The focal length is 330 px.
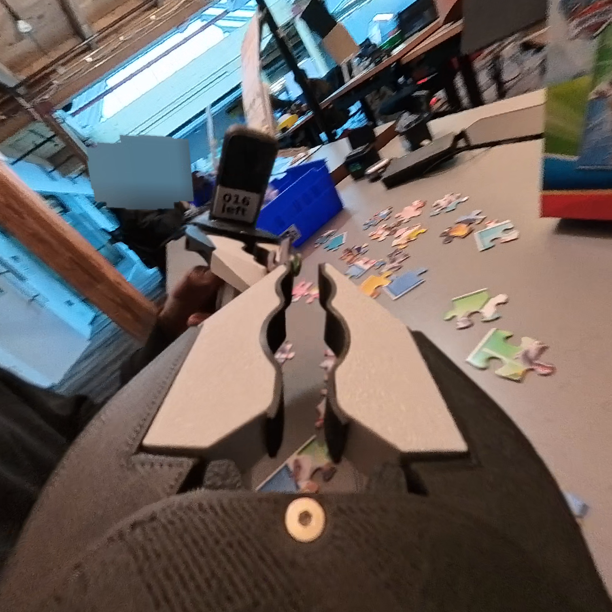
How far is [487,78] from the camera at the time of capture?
3.342 metres

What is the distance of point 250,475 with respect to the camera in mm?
283

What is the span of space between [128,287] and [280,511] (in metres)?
2.072

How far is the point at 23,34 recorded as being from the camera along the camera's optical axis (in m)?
4.004

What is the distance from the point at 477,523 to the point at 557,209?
0.318 m

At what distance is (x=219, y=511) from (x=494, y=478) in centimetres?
4.8

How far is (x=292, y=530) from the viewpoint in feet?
0.167

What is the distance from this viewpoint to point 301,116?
445.5 cm

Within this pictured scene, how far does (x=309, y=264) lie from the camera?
0.548 meters

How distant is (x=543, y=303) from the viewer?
24.6 centimetres

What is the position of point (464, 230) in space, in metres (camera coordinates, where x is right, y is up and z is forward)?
(0.180, 0.088, 0.369)

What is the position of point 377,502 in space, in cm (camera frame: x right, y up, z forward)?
(1.1, -3.1, 5.3)

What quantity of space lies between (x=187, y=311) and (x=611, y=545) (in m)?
0.300

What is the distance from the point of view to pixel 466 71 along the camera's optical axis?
207.8 cm

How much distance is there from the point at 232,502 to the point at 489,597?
37 millimetres

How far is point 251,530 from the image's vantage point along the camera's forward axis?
50 mm

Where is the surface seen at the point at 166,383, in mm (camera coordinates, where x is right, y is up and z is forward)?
(-33, -18, 78)

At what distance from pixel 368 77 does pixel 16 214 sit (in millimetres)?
2285
